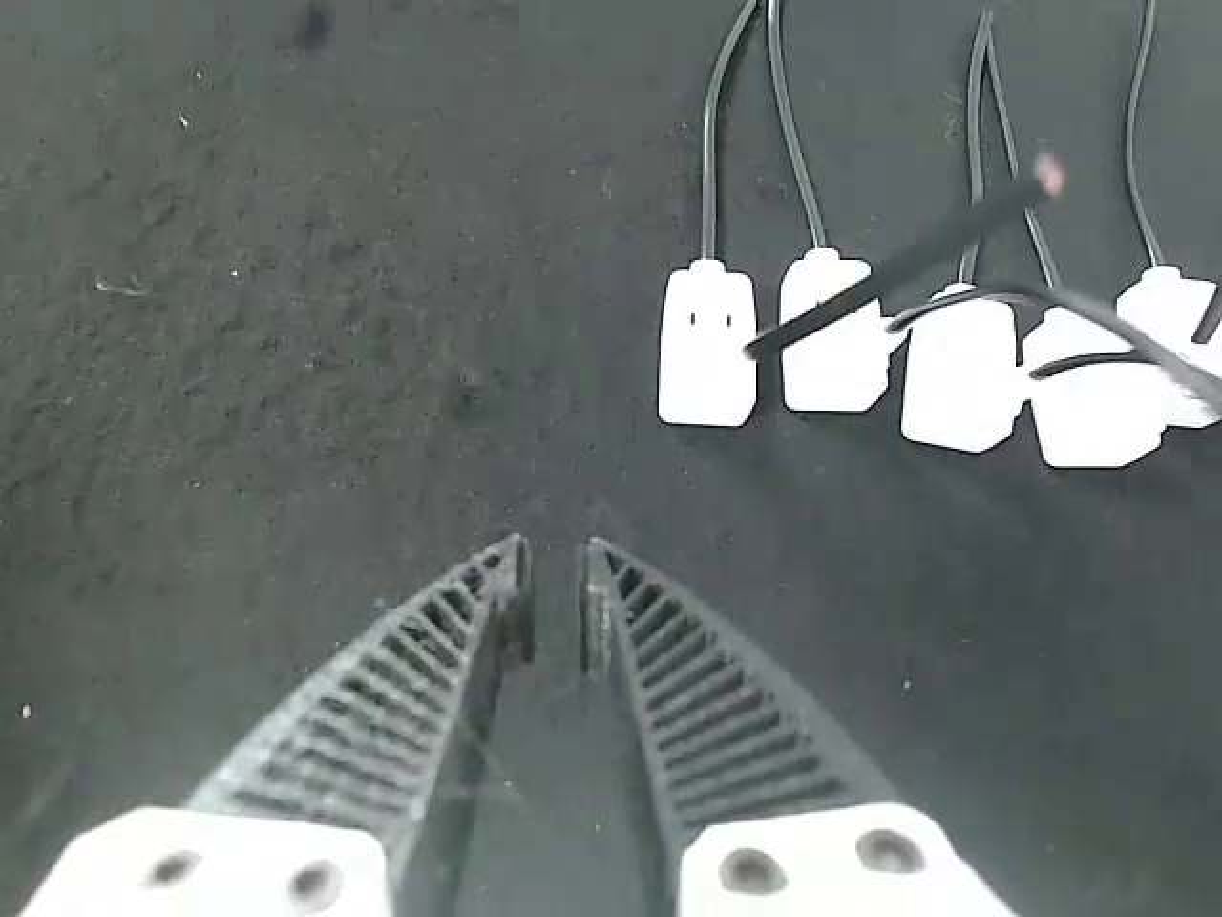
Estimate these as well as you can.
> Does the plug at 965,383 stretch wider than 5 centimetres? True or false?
False.
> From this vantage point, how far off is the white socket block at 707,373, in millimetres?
Estimated at 279 millimetres.
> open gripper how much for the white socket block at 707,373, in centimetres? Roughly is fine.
Around 3 centimetres, I'd say.
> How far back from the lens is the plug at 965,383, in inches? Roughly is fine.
Estimated at 11 inches.
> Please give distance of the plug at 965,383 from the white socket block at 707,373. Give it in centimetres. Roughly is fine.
8 centimetres
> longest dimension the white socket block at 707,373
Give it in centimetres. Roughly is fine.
6 centimetres or so.
